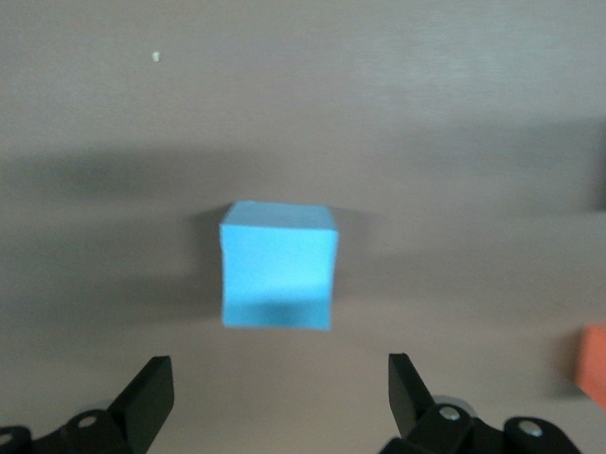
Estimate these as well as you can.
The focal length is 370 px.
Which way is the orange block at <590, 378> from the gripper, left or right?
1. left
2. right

2

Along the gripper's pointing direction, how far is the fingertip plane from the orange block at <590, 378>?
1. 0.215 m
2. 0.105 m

2

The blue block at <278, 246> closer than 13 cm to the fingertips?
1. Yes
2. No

1

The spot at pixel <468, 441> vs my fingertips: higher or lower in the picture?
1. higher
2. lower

2

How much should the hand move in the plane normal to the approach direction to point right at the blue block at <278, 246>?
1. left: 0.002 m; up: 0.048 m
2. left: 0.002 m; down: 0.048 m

1

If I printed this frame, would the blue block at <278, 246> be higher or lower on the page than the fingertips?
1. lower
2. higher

2

